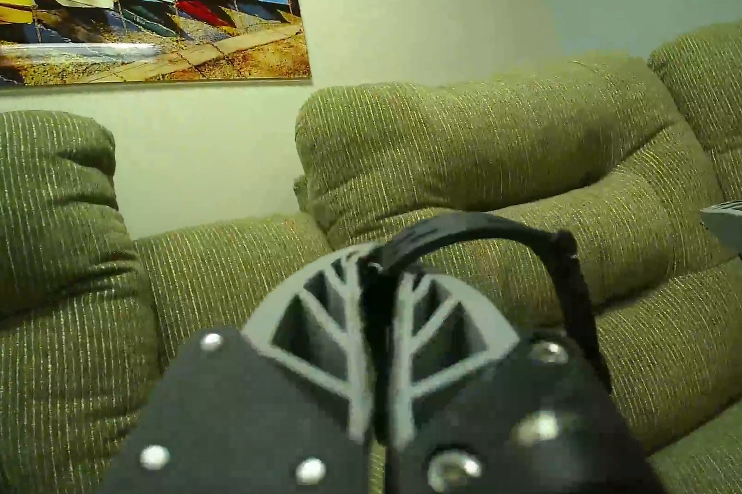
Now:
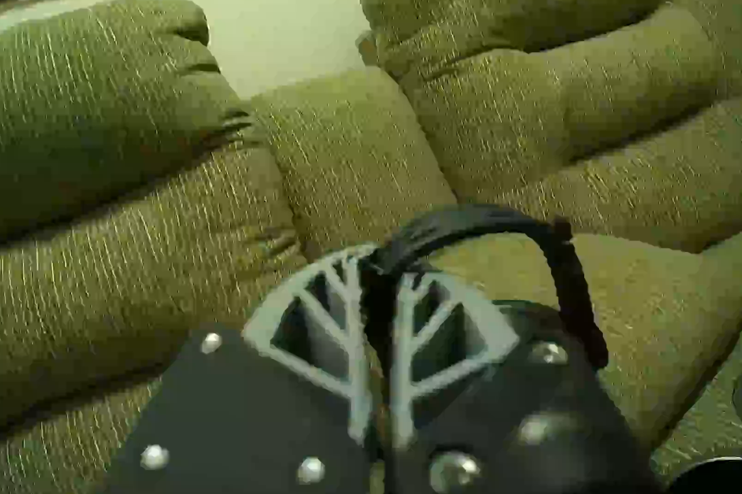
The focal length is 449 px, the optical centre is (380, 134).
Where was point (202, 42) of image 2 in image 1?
[102, 169]
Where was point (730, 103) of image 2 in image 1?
[687, 277]
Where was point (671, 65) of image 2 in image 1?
[622, 235]
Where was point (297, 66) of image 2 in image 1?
[228, 202]
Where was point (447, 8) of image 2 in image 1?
[380, 158]
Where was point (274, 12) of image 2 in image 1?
[212, 143]
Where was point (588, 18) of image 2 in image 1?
[533, 179]
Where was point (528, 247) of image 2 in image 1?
hidden
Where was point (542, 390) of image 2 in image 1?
on the gripper
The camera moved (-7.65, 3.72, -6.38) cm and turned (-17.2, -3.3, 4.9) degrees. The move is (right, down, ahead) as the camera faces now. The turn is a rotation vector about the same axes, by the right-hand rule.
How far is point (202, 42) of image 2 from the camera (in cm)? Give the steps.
Same point in image 1: (102, 169)
Lens distortion: too large to triangulate
Estimated depth ≈ 63.8 cm
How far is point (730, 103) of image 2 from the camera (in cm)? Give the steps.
Same point in image 1: (687, 277)
Lens distortion: too large to triangulate
Estimated depth ≈ 72.1 cm
